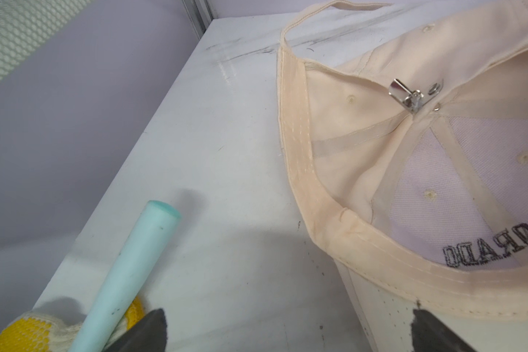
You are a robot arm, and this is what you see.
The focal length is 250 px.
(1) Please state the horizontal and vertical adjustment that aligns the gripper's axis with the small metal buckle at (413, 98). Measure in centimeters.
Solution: right: 7.8; up: 6.3
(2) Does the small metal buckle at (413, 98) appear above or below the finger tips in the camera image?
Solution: above
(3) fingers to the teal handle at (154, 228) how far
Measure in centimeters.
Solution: 11.6
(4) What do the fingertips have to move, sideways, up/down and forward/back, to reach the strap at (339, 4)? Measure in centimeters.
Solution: right: 7.1; up: 14.7; forward: 37.4
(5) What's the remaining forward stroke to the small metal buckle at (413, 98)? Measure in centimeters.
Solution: 10.2
